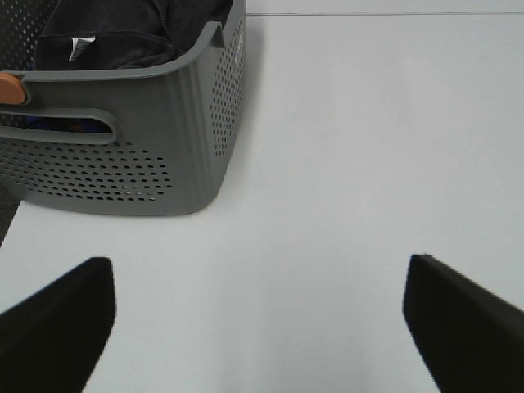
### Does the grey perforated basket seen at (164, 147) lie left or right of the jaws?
left

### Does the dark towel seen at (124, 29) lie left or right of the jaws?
left

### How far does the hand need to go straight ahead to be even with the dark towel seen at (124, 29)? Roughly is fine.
41 cm

